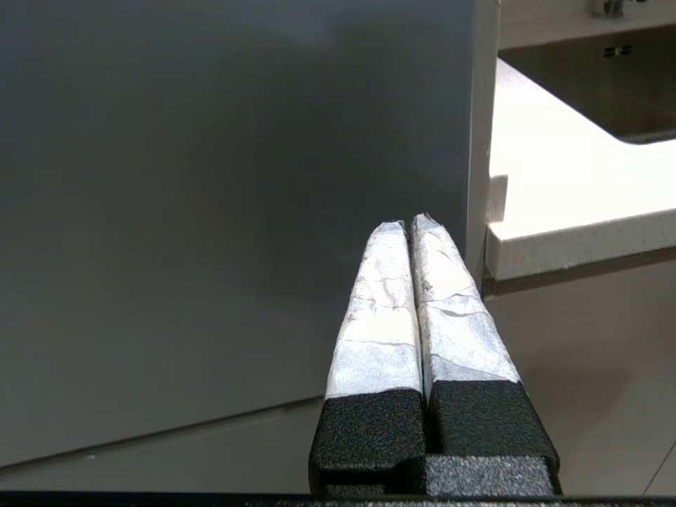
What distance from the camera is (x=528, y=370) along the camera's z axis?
0.458 metres

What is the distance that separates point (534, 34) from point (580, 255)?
555 mm

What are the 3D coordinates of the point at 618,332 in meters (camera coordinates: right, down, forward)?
(0.283, 0.080, 0.440)

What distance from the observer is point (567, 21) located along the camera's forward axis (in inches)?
29.70

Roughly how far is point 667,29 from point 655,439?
66.1cm

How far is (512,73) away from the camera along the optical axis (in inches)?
23.40

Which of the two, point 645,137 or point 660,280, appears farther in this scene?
point 645,137

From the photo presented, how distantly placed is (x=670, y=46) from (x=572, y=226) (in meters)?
0.673

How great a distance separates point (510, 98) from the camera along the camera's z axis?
0.529m

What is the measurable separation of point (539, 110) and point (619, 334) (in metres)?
0.253

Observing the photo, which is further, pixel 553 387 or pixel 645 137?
pixel 645 137

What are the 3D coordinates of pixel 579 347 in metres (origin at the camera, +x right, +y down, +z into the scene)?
(0.246, 0.096, 0.446)

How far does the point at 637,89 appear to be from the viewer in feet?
2.590

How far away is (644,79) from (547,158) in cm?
55.8

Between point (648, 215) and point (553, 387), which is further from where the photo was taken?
point (553, 387)

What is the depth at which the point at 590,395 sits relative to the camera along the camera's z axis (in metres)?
0.505

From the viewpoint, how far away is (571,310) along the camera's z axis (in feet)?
1.346

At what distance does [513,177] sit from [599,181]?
70mm

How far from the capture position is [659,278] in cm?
39.9

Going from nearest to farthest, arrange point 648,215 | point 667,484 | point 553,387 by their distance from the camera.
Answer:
point 648,215, point 553,387, point 667,484

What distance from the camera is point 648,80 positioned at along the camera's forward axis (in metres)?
0.781

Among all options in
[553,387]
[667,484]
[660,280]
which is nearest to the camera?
[660,280]

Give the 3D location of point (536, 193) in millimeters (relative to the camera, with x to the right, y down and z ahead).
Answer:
(164, -49, 367)
